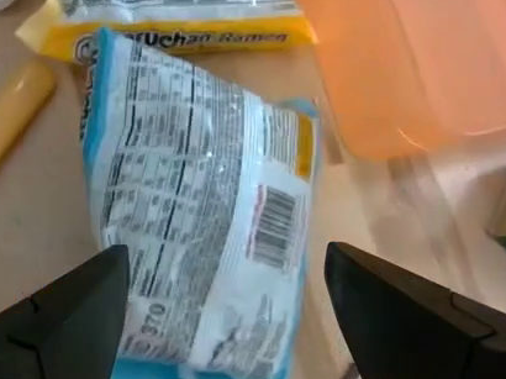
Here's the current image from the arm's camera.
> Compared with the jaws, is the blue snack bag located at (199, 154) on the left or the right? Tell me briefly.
Should be left.
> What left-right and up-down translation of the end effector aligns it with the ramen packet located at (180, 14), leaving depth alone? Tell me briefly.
Approximately 2 centimeters left and 7 centimeters up.
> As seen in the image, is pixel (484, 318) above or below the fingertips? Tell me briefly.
In the image, pixel (484, 318) is below the fingertips.
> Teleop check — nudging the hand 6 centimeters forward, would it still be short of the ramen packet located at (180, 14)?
Yes.
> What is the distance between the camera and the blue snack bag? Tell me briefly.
Maybe 15 centimeters.
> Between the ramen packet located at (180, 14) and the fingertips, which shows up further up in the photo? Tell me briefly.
The ramen packet located at (180, 14) is further up in the photo.
